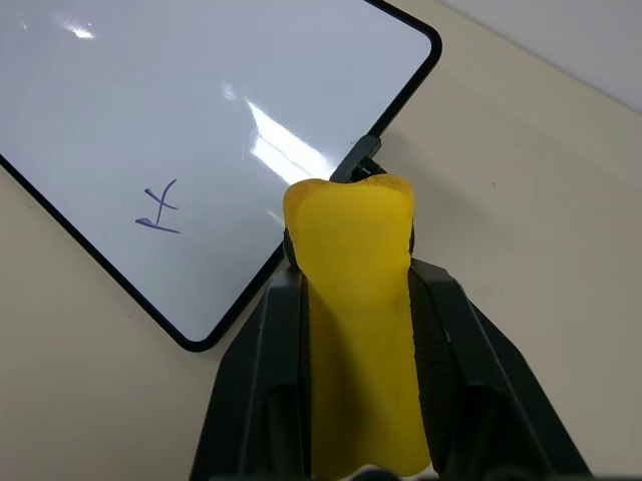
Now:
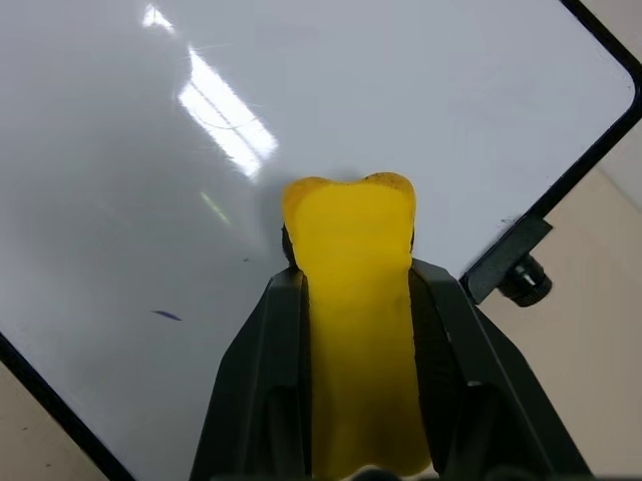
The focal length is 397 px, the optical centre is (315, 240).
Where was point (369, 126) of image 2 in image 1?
[269, 109]
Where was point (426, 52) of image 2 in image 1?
[295, 58]
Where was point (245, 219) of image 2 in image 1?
[209, 178]
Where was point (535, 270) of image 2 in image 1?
[368, 166]
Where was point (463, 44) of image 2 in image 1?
[316, 46]
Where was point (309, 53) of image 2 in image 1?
[231, 79]
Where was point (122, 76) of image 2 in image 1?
[141, 118]
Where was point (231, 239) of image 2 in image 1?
[202, 190]
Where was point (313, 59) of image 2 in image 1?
[233, 81]
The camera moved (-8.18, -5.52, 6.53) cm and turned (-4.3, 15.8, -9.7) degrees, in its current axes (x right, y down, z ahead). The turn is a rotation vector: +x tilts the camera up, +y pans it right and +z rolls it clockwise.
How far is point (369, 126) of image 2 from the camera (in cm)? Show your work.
Match in image 1: (269, 109)
Lens distortion: small
Corrected for the turn = (269, 109) rotated by (4.3, -15.8, 9.7) degrees = (177, 49)
Parallax in x = 177 - 369 = -192 px
Pixels from centre = 177 - 315 = -138 px
Depth = (focal length * move right - pixels from centre * move ahead) / parallax = (397 * (-8.18) - (-138) * 6.53) / (-192) = (-3247.46 - (-901.14)) / (-192) = -2346.32 / (-192) = 12.2 cm
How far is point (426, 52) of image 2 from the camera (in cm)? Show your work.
Match in image 1: (295, 58)
Lens distortion: small
Corrected for the turn = (295, 58) rotated by (4.3, -15.8, 9.7) degrees = (215, 1)
Parallax in x = 215 - 426 = -211 px
Pixels from centre = 215 - 315 = -100 px
Depth = (focal length * move right - pixels from centre * move ahead) / parallax = (397 * (-8.18) - (-100) * 6.53) / (-211) = (-3247.46 - (-653)) / (-211) = -2594.46 / (-211) = 12.3 cm
